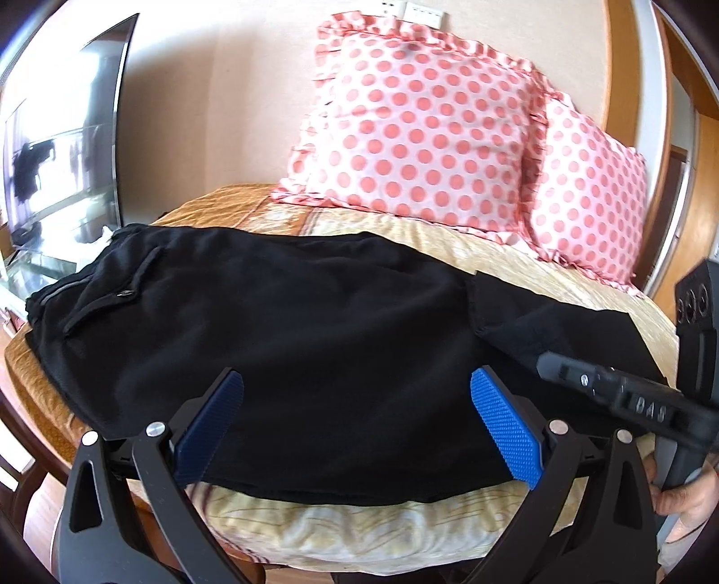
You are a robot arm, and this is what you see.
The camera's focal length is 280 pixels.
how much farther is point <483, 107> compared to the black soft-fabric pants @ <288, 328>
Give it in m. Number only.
0.232
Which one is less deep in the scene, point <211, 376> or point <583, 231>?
point <211, 376>
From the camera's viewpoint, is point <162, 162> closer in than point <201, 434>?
No
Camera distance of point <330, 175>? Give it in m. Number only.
0.483
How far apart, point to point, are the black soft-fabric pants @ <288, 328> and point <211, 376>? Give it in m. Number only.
0.066
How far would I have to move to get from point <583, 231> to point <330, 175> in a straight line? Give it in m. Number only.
0.564
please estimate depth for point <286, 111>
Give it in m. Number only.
0.525
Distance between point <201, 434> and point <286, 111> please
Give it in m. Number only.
0.666
